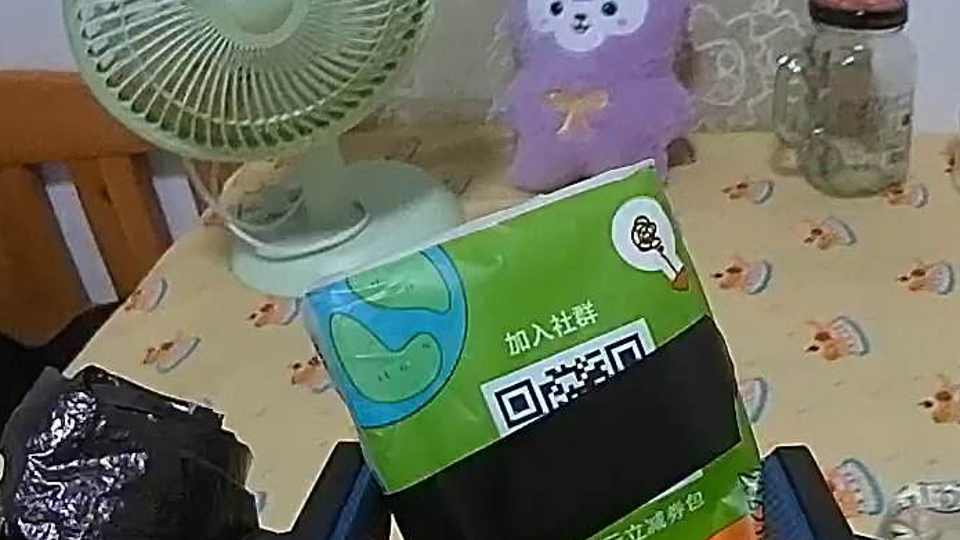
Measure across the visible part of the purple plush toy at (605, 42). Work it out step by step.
Real span ~ 12.0 cm
Edges: (515, 44), (680, 41)
Apparent span = sqrt((680 - 515)**2 + (44 - 41)**2) = 165 px
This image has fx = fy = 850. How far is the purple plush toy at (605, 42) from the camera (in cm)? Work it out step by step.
Distance = focal length * real span / apparent span = 850 * 12.0 / 165 = 61.8 cm
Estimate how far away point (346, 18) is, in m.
0.445
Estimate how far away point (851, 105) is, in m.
0.561
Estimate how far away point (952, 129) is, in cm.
67.9
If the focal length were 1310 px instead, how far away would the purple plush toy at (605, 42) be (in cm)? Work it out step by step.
Distance = focal length * real span / apparent span = 1310 * 12.0 / 165 = 95.3 cm
